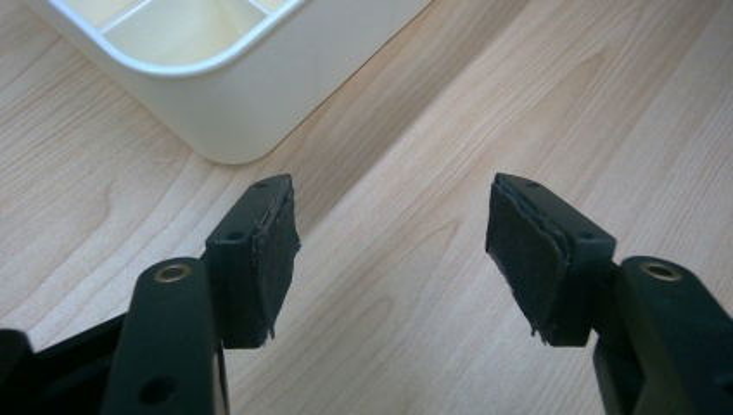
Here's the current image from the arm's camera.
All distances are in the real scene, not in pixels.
Q: What is the distance between the spot at column 303, row 144 and the spot at column 389, row 23, measured point to point? A rough figure will do. Reply in plain English.
A: My estimate is 77 millimetres.
Q: Which is closer to where the photo was taken from, the spot at column 730, row 227 or the spot at column 35, row 298? Reply in plain English.
A: The spot at column 35, row 298 is the nearer one.
Q: Estimate the extra distance from the camera to the spot at column 389, row 23 compared with the spot at column 146, row 90. A rough figure will do. Reply in plain English.
A: Roughly 65 millimetres farther from the camera.
Q: how far away is the spot at column 507, row 94 from the spot at column 35, row 298
A rough figure will do. Reply in plain English.
A: That's roughly 244 millimetres.
Q: Need to know the nearer one: the spot at column 507, row 94 or the spot at column 585, row 360. Reply in plain English.
A: The spot at column 585, row 360 is closer.
Q: Checking: how far is the spot at column 303, row 144 from my camera right now? A rough figure will do. Reply in plain English.
A: Somewhere near 187 millimetres.
